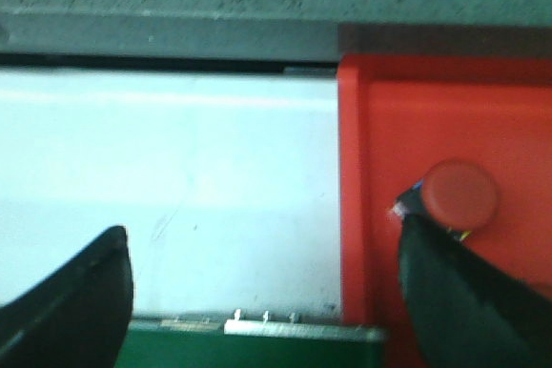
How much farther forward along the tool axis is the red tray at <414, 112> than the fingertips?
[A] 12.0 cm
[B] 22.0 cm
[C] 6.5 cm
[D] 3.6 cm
[B] 22.0 cm

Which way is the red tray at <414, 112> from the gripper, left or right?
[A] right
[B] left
[A] right

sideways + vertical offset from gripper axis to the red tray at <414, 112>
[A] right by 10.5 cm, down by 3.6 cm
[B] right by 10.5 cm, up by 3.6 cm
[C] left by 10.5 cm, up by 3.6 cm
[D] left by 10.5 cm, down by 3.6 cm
[A] right by 10.5 cm, down by 3.6 cm

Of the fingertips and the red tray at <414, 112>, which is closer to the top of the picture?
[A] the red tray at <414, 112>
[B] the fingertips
[A] the red tray at <414, 112>

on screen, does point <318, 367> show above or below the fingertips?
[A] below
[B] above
[A] below

